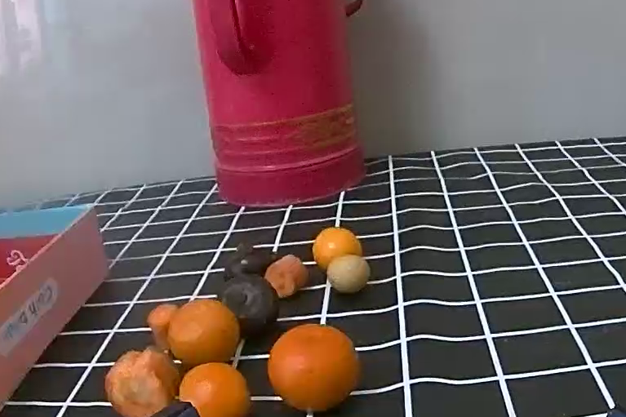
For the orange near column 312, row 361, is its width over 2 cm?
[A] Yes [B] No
[A] Yes

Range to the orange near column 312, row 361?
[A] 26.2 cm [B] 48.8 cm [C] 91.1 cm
[A] 26.2 cm

